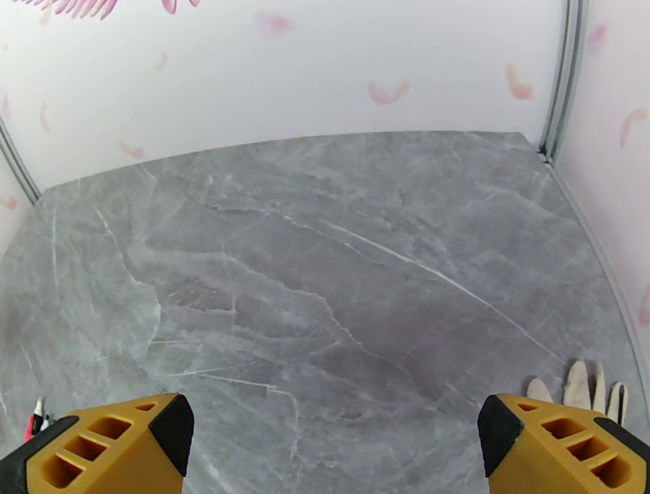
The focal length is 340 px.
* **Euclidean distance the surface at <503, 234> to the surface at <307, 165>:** 29.1 cm
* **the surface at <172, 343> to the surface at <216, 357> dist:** 5.7 cm
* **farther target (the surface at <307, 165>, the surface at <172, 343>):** The surface at <307, 165>
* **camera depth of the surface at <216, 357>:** 31.3 cm
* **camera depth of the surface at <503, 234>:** 37.7 cm
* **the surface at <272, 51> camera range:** 44.4 cm
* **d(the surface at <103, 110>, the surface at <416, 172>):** 57.3 cm
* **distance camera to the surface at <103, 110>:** 49.1 cm
